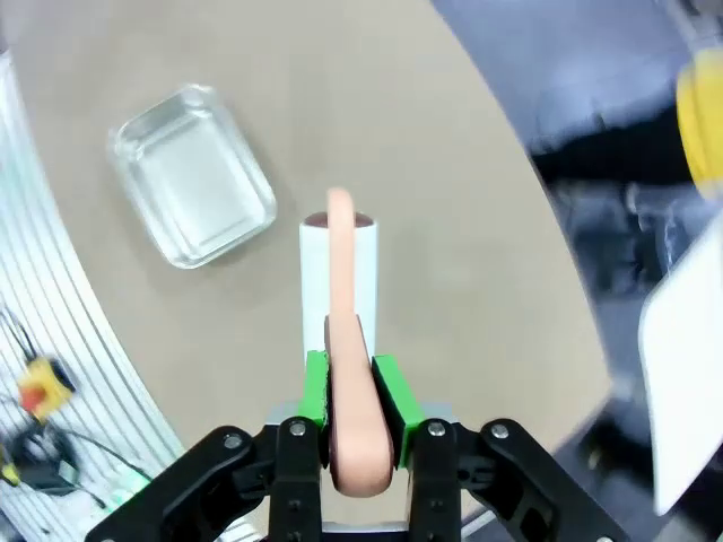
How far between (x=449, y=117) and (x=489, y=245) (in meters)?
0.185

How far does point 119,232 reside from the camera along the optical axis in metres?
0.426

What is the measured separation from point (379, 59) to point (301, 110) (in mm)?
133

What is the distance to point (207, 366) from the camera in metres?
0.456

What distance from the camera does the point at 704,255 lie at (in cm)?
70.7

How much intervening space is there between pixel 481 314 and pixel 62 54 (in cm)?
69.6

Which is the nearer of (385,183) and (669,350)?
(385,183)

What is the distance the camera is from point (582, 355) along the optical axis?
0.593 meters

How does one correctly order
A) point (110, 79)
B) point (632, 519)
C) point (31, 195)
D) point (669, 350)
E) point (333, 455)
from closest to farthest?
point (333, 455) → point (110, 79) → point (31, 195) → point (669, 350) → point (632, 519)

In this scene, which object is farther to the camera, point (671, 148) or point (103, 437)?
point (671, 148)

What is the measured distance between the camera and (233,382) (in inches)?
18.27

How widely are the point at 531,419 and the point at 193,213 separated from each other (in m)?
0.559

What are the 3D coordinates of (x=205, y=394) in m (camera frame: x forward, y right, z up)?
(0.456, -0.190, -0.141)

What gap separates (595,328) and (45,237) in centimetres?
91.6

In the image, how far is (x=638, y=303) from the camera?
1734 mm

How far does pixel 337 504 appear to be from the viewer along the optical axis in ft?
1.642

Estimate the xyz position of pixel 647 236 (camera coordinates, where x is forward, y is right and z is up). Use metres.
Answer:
(1.314, 1.108, 0.162)

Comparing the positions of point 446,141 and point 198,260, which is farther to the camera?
point 446,141

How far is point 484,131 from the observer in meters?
0.538

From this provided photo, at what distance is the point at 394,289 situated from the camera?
0.510m

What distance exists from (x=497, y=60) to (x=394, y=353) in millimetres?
1483

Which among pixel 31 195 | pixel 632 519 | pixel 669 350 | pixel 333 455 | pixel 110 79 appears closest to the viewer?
pixel 333 455

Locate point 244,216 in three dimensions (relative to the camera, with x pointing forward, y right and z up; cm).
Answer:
(45.9, -13.7, 7.2)
